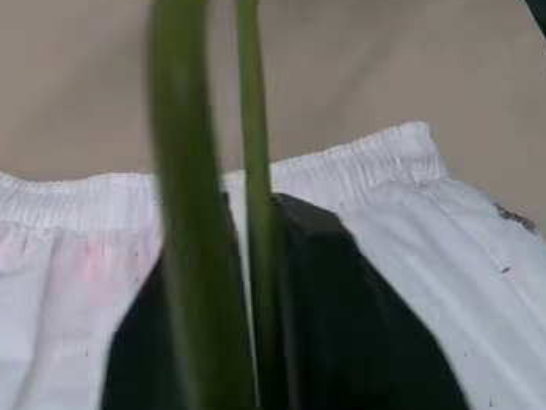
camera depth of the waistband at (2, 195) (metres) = 0.236
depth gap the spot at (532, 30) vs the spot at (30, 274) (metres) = 0.125
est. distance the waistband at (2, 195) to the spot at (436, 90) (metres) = 0.205
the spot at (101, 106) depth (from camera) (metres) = 0.290
